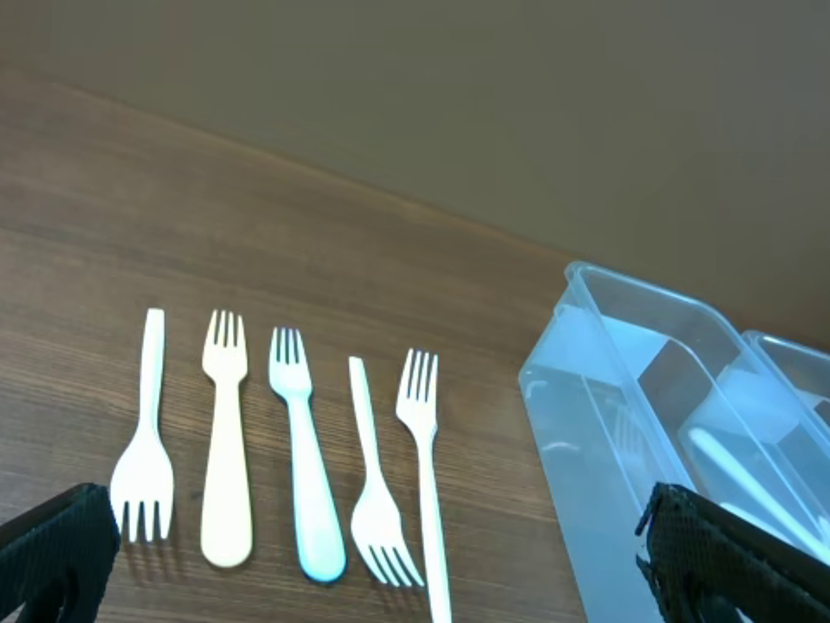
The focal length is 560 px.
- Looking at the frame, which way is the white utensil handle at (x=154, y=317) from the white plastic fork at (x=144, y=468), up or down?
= up
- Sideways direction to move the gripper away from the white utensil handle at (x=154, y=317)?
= right
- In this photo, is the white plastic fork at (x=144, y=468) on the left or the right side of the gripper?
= left
